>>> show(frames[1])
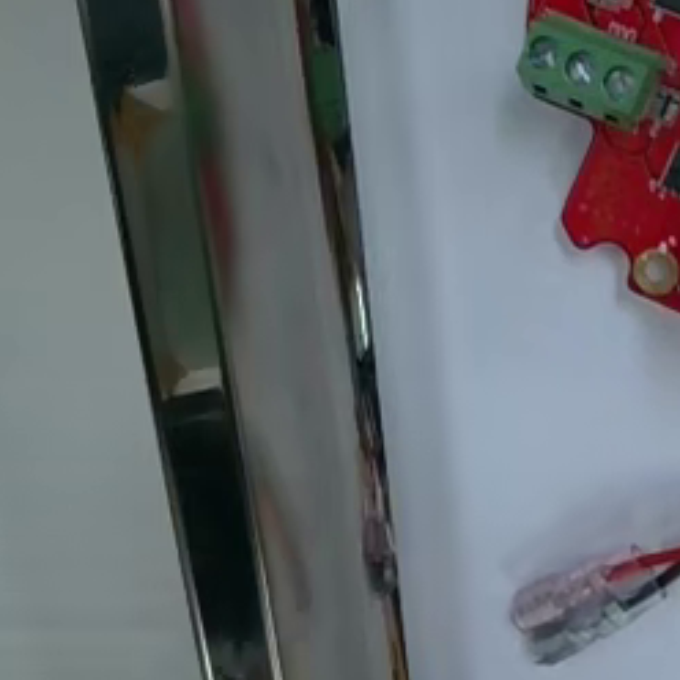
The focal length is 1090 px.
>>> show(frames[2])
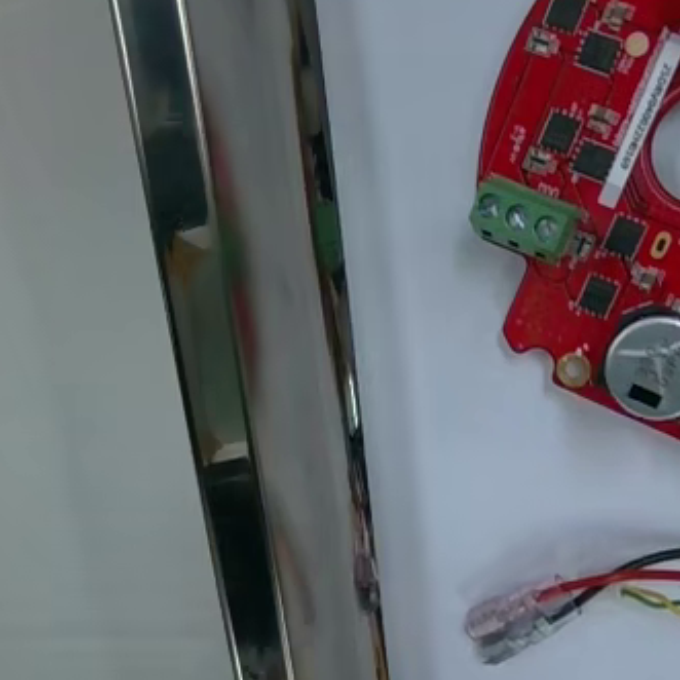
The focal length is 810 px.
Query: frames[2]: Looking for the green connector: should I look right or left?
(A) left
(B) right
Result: B
